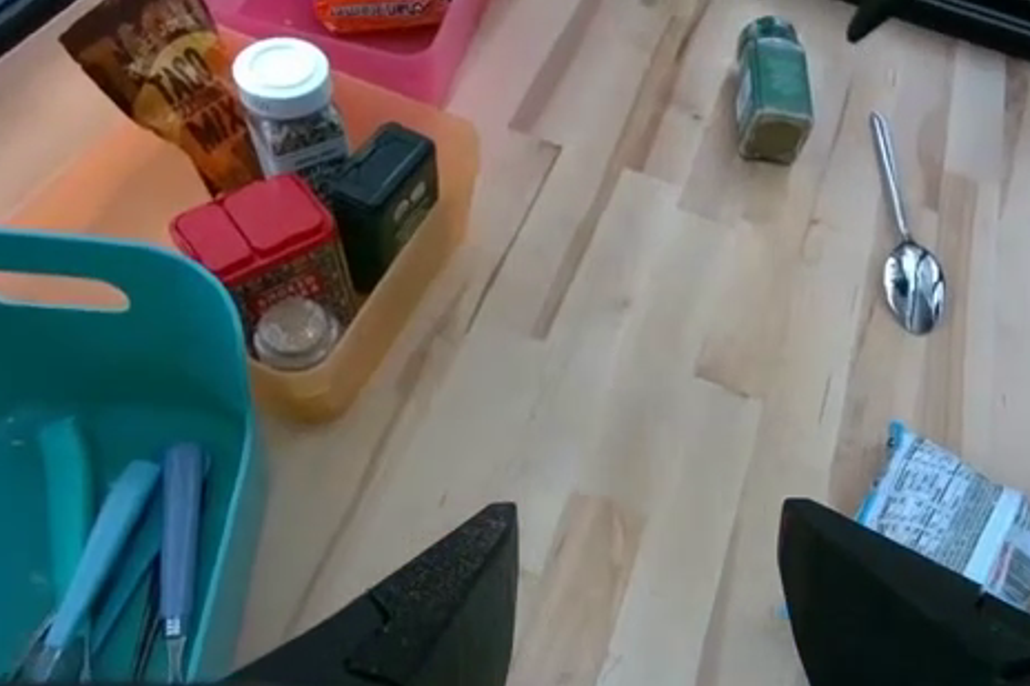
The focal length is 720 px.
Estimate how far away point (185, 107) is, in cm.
38.9
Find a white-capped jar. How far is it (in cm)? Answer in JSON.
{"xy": [280, 65], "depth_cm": 34.8}
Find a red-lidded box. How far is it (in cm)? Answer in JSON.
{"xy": [260, 234], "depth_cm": 33.0}
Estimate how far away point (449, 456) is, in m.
0.380
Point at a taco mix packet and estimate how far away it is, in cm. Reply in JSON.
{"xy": [143, 43], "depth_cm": 36.2}
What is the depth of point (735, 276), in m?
0.463
